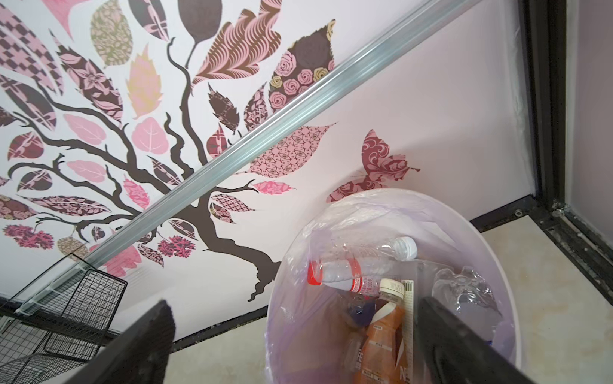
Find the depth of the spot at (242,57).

0.320m

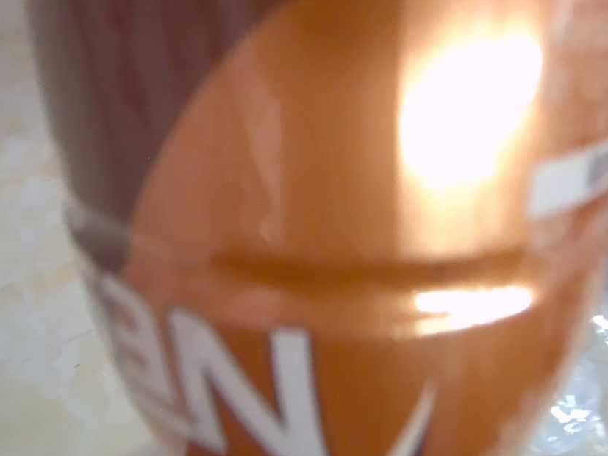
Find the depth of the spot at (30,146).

0.270m

